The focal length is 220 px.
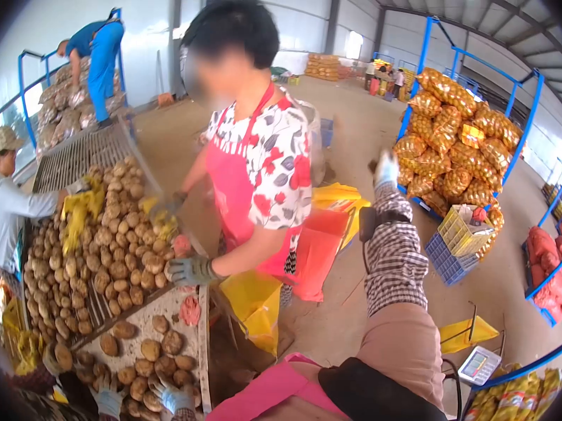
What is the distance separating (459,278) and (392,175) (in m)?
1.965

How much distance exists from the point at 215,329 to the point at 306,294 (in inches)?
26.59

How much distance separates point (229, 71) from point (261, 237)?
1.298 feet

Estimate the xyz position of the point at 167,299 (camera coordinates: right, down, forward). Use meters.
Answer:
(-0.397, 0.309, 0.634)

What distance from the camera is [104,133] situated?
1.388m

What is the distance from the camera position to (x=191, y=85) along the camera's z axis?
0.418 metres

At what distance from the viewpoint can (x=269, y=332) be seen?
1.016m

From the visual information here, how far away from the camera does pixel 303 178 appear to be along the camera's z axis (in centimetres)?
49.2

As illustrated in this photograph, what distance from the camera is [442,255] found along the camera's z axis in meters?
1.780

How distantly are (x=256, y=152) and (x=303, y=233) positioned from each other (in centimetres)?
64.9

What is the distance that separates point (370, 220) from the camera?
0.402m

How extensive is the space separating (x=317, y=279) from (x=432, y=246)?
4.987 ft

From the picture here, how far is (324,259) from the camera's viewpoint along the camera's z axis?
1197 millimetres

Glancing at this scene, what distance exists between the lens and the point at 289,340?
1.245 m

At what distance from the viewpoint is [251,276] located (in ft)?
3.071

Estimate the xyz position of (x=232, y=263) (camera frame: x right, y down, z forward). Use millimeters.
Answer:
(-141, 154, 612)

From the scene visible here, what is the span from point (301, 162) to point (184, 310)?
541mm

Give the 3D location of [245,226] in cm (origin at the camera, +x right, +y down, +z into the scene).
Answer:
(-10.3, 4.7, 61.7)
